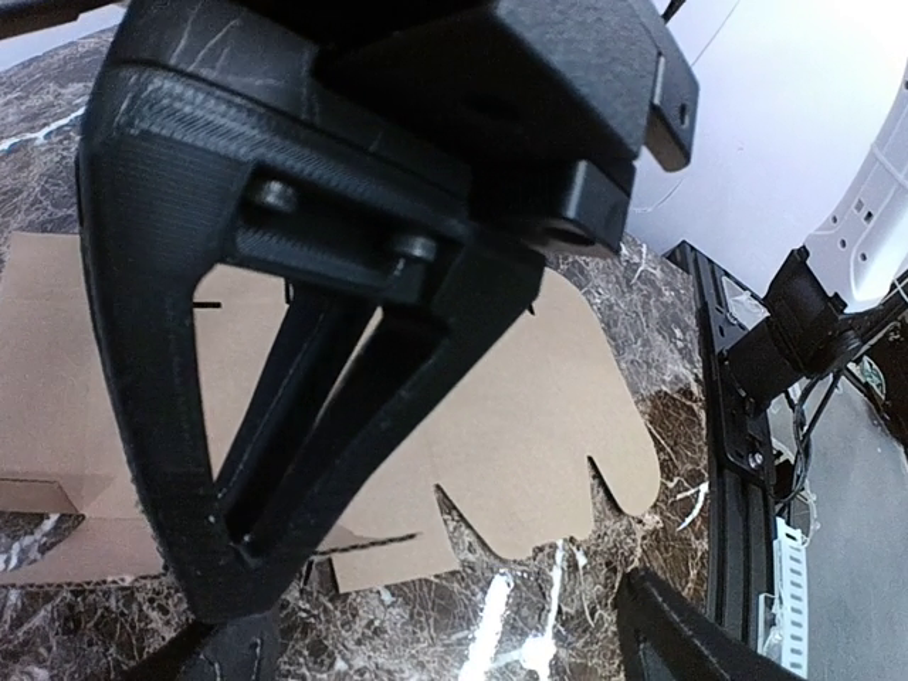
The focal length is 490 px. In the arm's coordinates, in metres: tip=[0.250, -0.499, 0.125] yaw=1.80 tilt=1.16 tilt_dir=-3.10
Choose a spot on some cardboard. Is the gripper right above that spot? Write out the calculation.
Cardboard: at (544, 407)
Spot straight below the gripper: (348, 639)
Error right in the image ≈ 0.106 m
Error up in the image ≈ 0.137 m
Image right, in the arm's axes = (cos(yaw), sin(yaw)) = (cos(1.80), sin(1.80)) = (-0.227, 0.974)
Image up, in the arm's axes = (-sin(yaw), cos(yaw)) = (-0.974, -0.227)
Move = error right · image right + error up · image up = 0.106 · (-0.227, 0.974) + 0.137 · (-0.974, -0.227) = (-0.158, 0.072) m
Target = tip + move = (0.250, -0.499) + (-0.158, 0.072) = (0.092, -0.427) m
Distance to move = √((-0.158)² + 0.072²) = 0.174 m
Lined up (within 0.02 m)? 0.174 ≥ 0.02, so no
